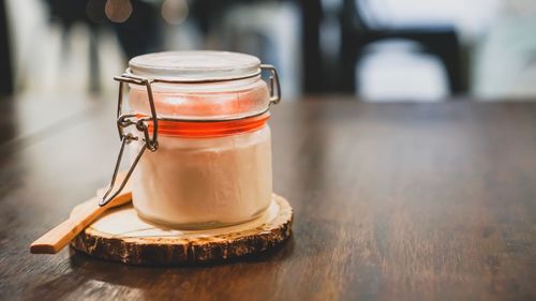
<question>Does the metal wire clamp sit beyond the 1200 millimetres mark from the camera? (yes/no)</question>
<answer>no</answer>
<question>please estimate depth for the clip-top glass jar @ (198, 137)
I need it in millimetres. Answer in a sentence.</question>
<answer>The z-distance from the camera to the clip-top glass jar @ (198, 137) is 576 millimetres.</answer>
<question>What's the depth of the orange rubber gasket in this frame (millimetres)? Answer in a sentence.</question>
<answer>By my estimate, the orange rubber gasket is 577 millimetres from the camera.</answer>
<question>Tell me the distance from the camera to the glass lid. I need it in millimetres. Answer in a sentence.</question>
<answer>By my estimate, the glass lid is 578 millimetres from the camera.</answer>
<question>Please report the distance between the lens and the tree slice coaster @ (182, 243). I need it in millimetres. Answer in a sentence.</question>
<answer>Measured from the camera, the tree slice coaster @ (182, 243) is 572 millimetres away.</answer>
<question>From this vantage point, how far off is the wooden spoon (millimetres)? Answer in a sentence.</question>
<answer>Measured from the camera, the wooden spoon is 589 millimetres away.</answer>
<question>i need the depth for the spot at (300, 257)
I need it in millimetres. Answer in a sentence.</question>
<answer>The spot at (300, 257) has a depth from the camera of 587 millimetres.</answer>
